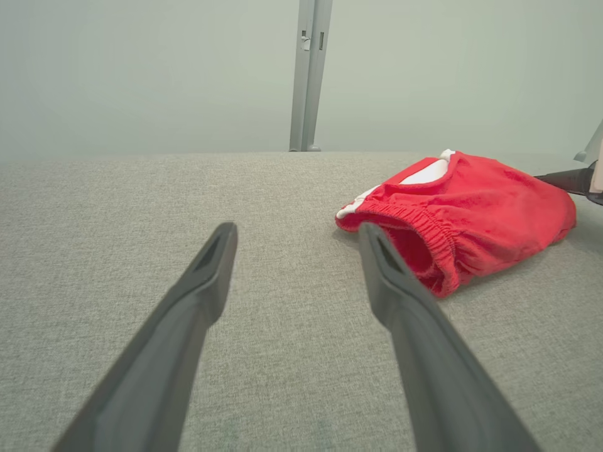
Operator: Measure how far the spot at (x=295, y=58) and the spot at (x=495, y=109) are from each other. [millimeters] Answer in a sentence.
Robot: Measured point to point, the spot at (x=295, y=58) and the spot at (x=495, y=109) are 601 millimeters apart.
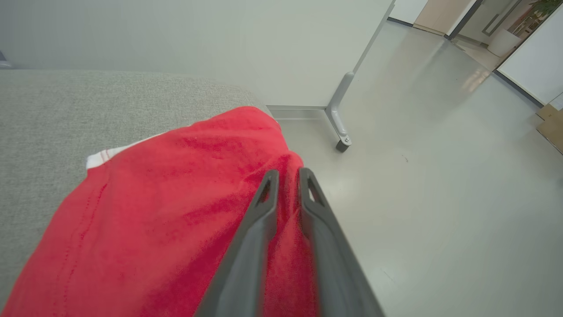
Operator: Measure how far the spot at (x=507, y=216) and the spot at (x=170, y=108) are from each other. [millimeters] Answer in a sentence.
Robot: Measured point to point, the spot at (x=507, y=216) and the spot at (x=170, y=108) are 1227 millimeters apart.
